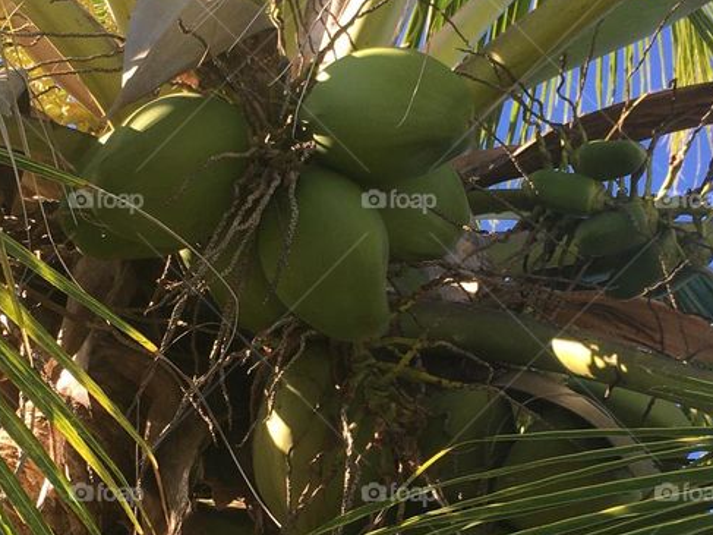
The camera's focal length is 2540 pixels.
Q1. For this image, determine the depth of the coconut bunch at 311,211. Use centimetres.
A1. ~299.2 cm

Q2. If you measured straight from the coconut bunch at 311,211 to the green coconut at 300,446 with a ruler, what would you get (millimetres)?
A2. ~298 mm

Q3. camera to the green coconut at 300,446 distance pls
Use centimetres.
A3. ~309.8 cm

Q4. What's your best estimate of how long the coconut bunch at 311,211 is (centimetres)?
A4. ~46.2 cm

